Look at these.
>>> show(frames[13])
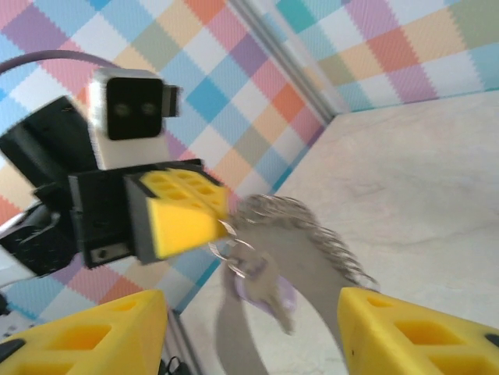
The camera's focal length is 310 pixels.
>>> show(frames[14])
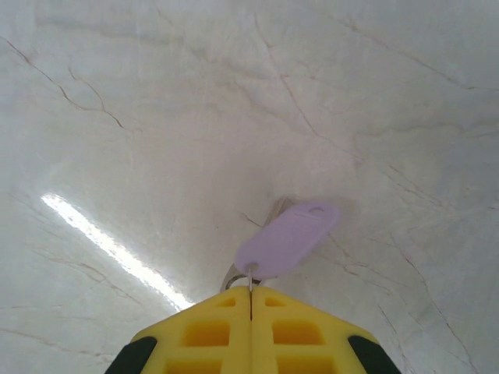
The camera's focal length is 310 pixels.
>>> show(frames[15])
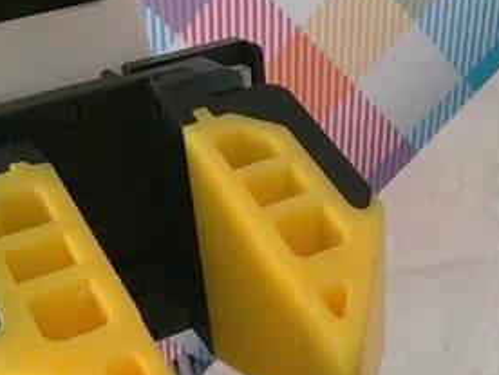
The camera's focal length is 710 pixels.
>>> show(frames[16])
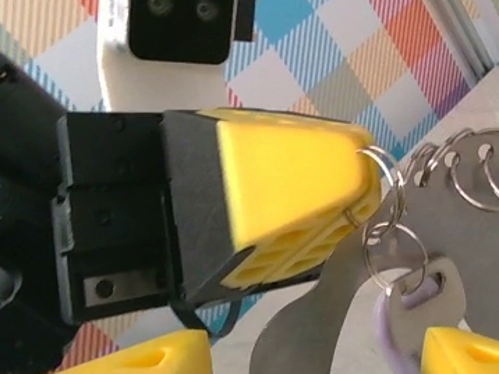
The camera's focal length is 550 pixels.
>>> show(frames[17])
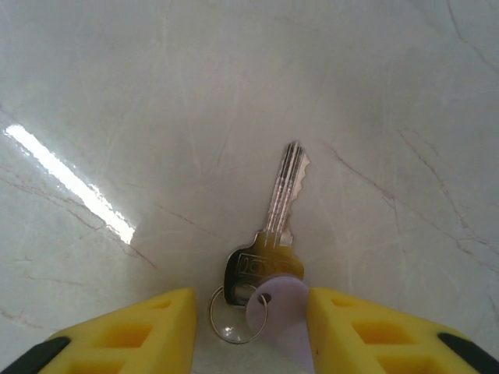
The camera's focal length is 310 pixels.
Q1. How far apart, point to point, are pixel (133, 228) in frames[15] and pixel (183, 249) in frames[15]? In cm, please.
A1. 1.3

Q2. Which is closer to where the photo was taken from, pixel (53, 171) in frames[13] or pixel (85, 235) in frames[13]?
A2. pixel (85, 235) in frames[13]

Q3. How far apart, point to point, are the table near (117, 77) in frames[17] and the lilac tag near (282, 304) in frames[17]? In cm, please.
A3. 8.2

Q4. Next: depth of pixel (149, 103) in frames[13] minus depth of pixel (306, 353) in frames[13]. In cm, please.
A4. -24.4

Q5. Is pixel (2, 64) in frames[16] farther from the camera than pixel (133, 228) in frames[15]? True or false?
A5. True

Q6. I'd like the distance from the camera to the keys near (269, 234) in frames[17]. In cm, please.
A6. 9.2

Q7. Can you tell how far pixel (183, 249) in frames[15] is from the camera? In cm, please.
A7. 16.2

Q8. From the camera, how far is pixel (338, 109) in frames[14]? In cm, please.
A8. 13.9

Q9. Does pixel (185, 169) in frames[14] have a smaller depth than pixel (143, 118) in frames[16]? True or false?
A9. True

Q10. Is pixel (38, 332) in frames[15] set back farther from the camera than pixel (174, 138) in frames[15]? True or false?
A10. False

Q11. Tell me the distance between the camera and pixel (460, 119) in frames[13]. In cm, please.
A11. 54.4

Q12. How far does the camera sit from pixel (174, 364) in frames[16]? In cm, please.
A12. 8.0

